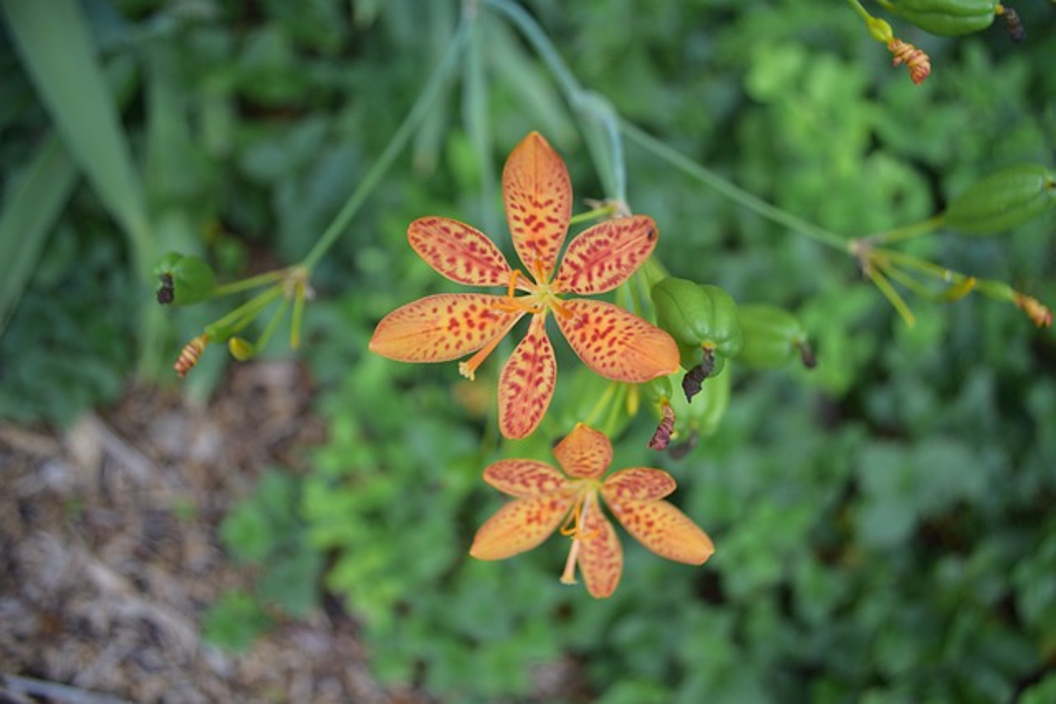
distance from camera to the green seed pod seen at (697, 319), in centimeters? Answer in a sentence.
The green seed pod seen at (697, 319) lies at roughly 21.1 cm from the camera.
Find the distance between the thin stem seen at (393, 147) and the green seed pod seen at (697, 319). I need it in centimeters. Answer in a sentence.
The straight-line distance between the thin stem seen at (393, 147) and the green seed pod seen at (697, 319) is 8.9 cm.
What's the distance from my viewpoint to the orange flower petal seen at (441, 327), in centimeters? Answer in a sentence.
The distance from the camera to the orange flower petal seen at (441, 327) is 21.8 cm.
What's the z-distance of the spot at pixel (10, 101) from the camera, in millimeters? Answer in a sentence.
The range from the camera to the spot at pixel (10, 101) is 342 mm.
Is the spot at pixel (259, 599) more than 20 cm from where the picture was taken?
yep
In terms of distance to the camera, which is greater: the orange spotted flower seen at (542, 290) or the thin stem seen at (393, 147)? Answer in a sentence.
When the orange spotted flower seen at (542, 290) and the thin stem seen at (393, 147) are compared by camera distance, the farther is the thin stem.
